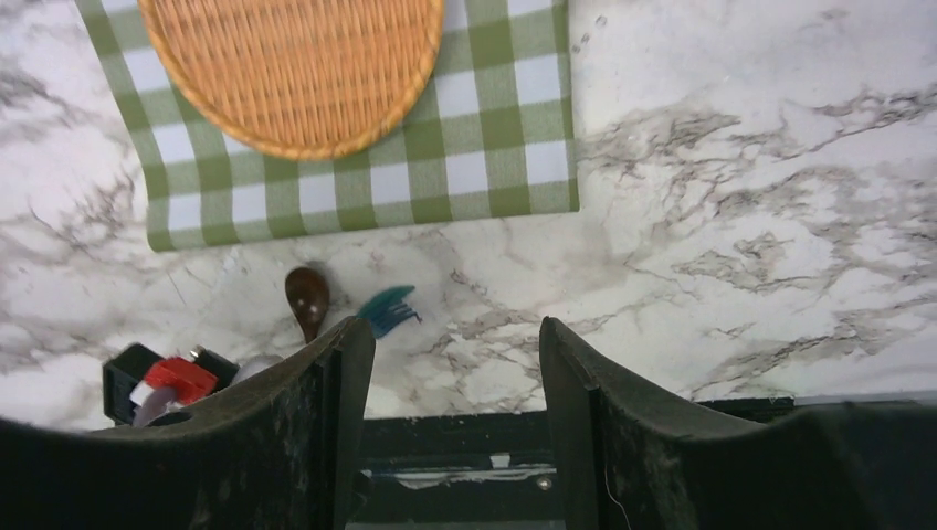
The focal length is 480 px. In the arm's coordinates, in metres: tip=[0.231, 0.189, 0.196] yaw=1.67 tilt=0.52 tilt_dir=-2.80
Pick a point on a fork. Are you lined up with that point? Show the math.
Fork: at (385, 311)
Spot straight below the gripper: (499, 203)
Offset right in the picture ≈ -0.087 m
Offset up in the picture ≈ -0.089 m
Picture right, in the arm's axes = (cos(yaw), sin(yaw)) = (cos(1.67), sin(1.67)) = (-0.099, 0.995)
Picture up, in the arm's axes = (-sin(yaw), cos(yaw)) = (-0.995, -0.099)
Move = offset right × picture right + offset up × picture up = -0.087 × (-0.099, 0.995) + (-0.089) × (-0.995, -0.099) = (0.097, -0.078) m
Target = tip + move = (0.231, 0.189) + (0.097, -0.078) = (0.328, 0.111) m
Distance to move = √(0.097² + (-0.078)²) = 0.124 m
Lined up (within 0.02 m)? 0.124 ≥ 0.02, so no
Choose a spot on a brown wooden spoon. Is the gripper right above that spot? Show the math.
Brown wooden spoon: at (307, 287)
Spot straight below the gripper: (499, 203)
Offset right in the picture ≈ -0.137 m
Offset up in the picture ≈ -0.064 m
Picture right, in the arm's axes = (cos(yaw), sin(yaw)) = (cos(1.67), sin(1.67)) = (-0.099, 0.995)
Picture up, in the arm's axes = (-sin(yaw), cos(yaw)) = (-0.995, -0.099)
Move = offset right × picture right + offset up × picture up = -0.137 × (-0.099, 0.995) + (-0.064) × (-0.995, -0.099) = (0.077, -0.130) m
Target = tip + move = (0.231, 0.189) + (0.077, -0.130) = (0.308, 0.059) m
Distance to move = √(0.077² + (-0.130)²) = 0.151 m
Lined up (within 0.02 m)? 0.151 ≥ 0.02, so no
